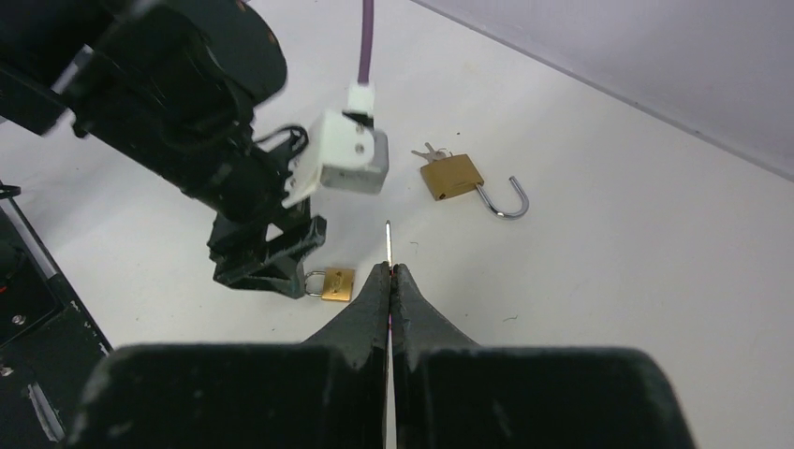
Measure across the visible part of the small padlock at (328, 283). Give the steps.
Real span ≈ 3.6 cm
Endpoints: (328, 299), (330, 267)
Span in the image = √((330 - 328)² + (299 - 267)²) = 32 px
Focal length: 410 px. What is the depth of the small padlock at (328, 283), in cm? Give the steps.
Distance = focal length · real span / span in the image = 410 · 3.6 / 32 = 46.1 cm
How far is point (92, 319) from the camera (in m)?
0.44
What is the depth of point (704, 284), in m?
0.44
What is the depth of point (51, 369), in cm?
40.5
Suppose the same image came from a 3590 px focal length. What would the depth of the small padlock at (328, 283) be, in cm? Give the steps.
Distance = focal length · real span / span in the image = 3590 · 3.6 / 32 = 403.9 cm
